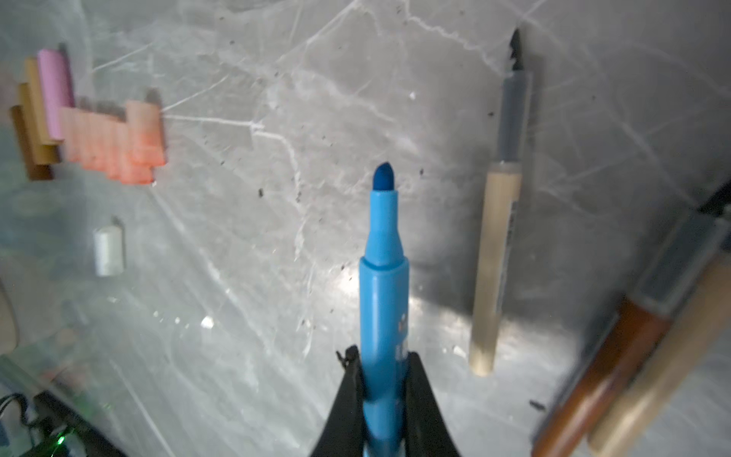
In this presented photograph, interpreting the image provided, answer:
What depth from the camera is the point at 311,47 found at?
0.119 meters

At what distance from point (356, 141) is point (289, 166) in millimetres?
41

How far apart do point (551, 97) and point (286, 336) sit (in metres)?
0.172

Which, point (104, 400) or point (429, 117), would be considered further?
point (104, 400)

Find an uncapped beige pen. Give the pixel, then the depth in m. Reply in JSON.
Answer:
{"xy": [498, 245], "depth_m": 0.099}

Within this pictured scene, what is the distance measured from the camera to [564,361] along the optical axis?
10.5 cm

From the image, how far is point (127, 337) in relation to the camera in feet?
0.771

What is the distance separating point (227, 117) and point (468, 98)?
0.128m

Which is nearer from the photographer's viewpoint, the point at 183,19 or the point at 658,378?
the point at 658,378

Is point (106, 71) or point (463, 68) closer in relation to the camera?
point (463, 68)

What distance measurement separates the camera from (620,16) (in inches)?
3.15

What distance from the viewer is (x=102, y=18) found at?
168 millimetres

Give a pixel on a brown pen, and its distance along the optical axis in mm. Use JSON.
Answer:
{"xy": [601, 379], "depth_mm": 94}

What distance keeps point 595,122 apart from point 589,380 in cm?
8.8

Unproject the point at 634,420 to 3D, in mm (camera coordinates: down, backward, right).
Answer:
(67, -93, 93)

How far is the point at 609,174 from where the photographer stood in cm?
8.8

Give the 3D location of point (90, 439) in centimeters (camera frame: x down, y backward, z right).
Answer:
(23.3, -29.6, -33.0)

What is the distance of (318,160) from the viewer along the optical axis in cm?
12.8

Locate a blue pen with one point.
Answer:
(383,253)

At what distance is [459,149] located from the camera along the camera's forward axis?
0.104 metres
